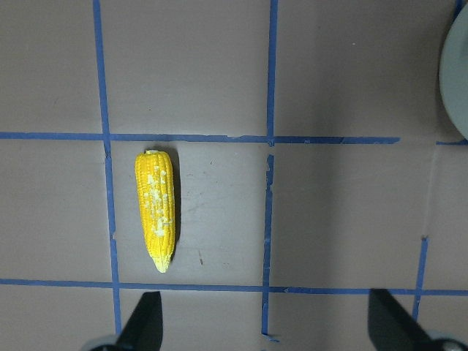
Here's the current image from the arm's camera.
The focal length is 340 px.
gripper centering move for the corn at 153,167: left by 12.4cm, then up by 3.6cm
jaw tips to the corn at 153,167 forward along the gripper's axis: 29.7cm
